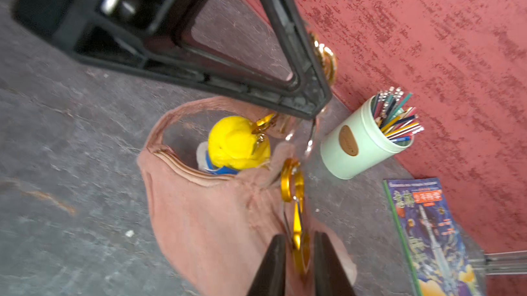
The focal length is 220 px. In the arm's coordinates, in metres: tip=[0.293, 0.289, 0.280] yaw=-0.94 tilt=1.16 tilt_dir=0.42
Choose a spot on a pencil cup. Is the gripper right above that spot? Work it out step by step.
Pencil cup: at (356, 147)
Where the gripper would land: (207, 279)
Error right in the picture: about 0.201 m
Error up in the picture: about 0.192 m
Picture right, in the arm's axes = (cos(yaw), sin(yaw)) = (cos(-0.94), sin(-0.94)) = (0.590, -0.808)
Picture up, in the arm's axes = (-sin(yaw), cos(yaw)) = (0.808, 0.590)
Move = error right * picture right + error up * picture up = 0.201 * (0.590, -0.808) + 0.192 * (0.808, 0.590) = (0.274, -0.049) m
Goal = tip + move = (0.293, 0.289) + (0.274, -0.049) = (0.567, 0.240) m
Length of the move = sqrt(0.274^2 + (-0.049)^2) = 0.278 m
Lined up (within 0.02 m)? 0.278 >= 0.02, so no
